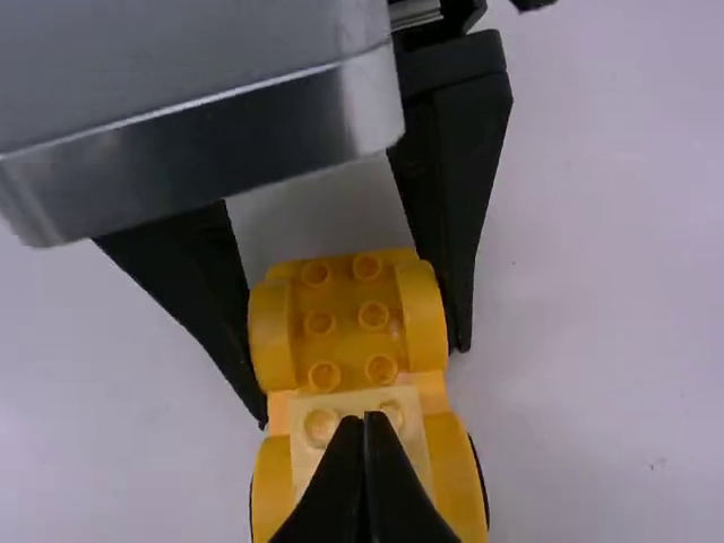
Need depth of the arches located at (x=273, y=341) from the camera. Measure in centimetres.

11.5 centimeters.

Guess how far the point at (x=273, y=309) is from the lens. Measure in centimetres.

11.7 centimeters.

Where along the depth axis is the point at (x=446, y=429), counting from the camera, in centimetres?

11.1 centimeters.

